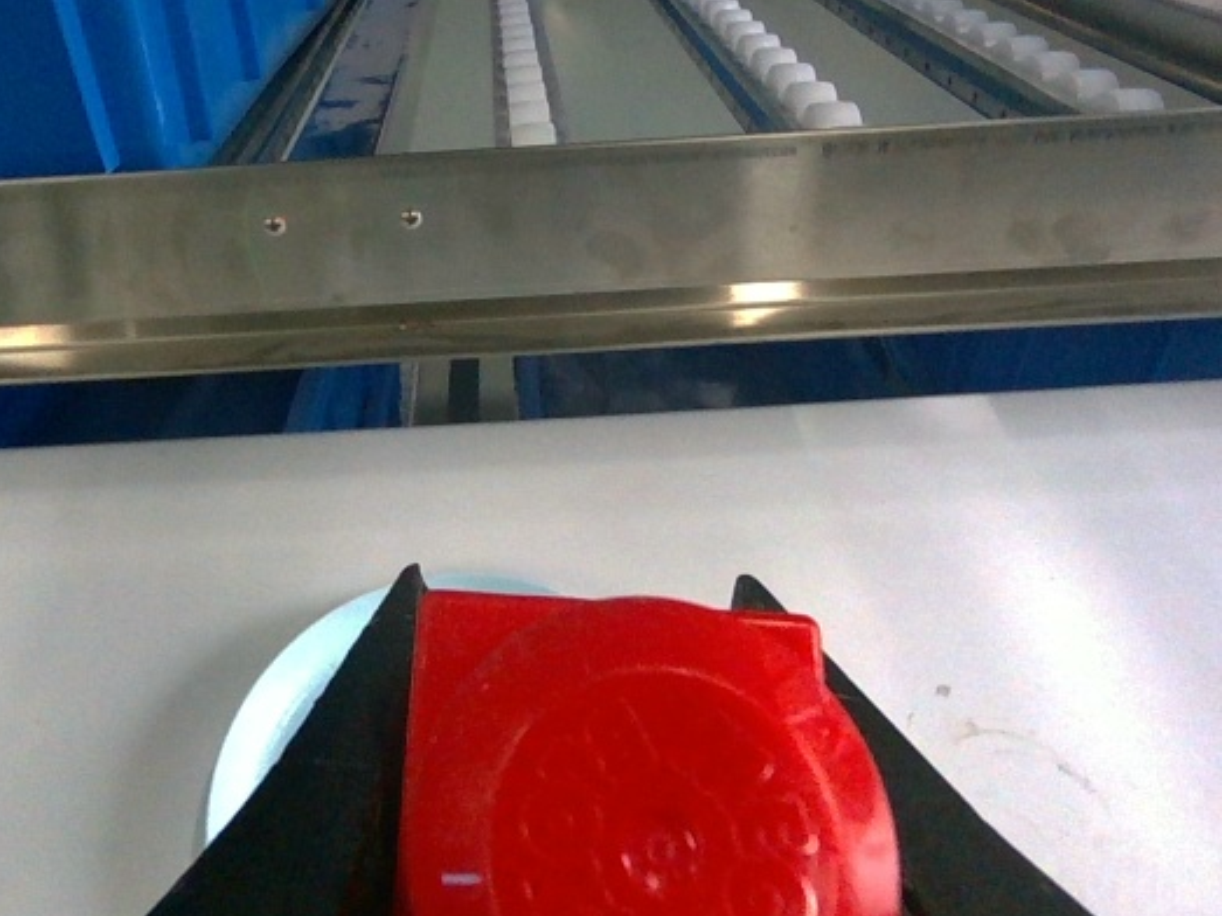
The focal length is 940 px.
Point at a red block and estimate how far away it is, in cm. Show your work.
Pixel: (632, 762)
Edge pixels: (407, 761), (872, 761)
Apparent span = 872 − 407 = 465 px
Physical span ≈ 3.2 cm
Depth = focal length × physical span ÷ apparent span = 940 × 3.2 ÷ 465 = 6.5 cm
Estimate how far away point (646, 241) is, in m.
0.39
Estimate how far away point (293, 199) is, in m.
0.37
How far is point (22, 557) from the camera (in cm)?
45.3
